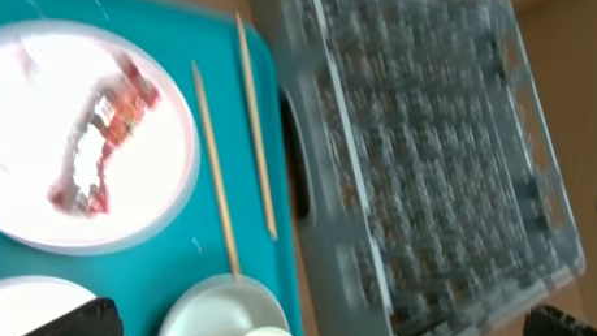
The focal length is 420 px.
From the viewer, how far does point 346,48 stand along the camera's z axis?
567 mm

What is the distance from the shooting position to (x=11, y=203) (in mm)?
321

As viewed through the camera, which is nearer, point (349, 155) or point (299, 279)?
point (349, 155)

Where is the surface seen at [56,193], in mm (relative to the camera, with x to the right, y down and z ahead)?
(-190, 20, 343)

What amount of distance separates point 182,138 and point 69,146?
0.09m

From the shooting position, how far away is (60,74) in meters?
0.36

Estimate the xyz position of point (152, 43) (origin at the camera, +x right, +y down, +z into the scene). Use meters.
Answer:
(-0.142, -0.122, 0.424)

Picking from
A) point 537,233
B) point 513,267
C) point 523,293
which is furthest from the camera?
point 537,233

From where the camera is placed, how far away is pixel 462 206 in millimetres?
637

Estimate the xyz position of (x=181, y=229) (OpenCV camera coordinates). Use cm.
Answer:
(-10.8, 5.7, 39.8)

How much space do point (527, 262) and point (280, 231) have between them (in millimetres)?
458

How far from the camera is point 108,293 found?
1.151 ft

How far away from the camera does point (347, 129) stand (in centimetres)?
41.9

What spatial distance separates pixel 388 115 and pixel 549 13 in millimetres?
607

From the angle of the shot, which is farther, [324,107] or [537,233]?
[537,233]

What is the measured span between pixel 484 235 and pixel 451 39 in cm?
33.4

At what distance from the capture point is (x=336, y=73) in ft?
1.40

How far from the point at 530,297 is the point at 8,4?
669mm

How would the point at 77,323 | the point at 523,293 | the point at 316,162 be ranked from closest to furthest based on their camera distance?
the point at 77,323 → the point at 316,162 → the point at 523,293

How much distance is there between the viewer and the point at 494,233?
660 mm

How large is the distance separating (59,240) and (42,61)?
0.14 meters

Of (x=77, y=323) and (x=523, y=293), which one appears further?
(x=523, y=293)

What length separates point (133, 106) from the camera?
0.39 metres
